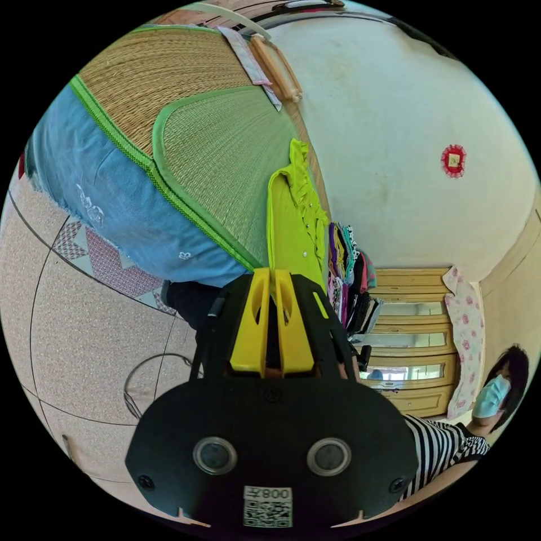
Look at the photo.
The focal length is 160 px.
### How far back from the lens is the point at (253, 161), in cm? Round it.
31

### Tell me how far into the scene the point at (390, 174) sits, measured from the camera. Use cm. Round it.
84

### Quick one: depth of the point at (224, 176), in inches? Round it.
9

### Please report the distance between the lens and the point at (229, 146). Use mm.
236

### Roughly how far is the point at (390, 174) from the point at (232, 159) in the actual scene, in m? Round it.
1.25

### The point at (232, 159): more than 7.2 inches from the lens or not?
yes

